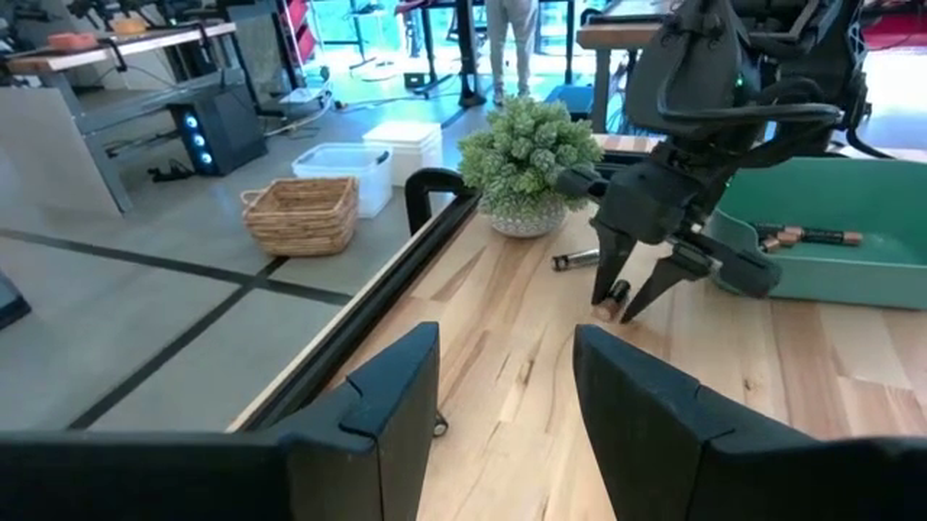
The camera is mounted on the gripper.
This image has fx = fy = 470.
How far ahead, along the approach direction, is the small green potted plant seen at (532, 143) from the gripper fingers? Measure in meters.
0.372

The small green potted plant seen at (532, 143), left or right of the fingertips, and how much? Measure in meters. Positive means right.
0.051

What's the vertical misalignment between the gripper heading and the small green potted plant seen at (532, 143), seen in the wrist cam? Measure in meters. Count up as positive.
0.010

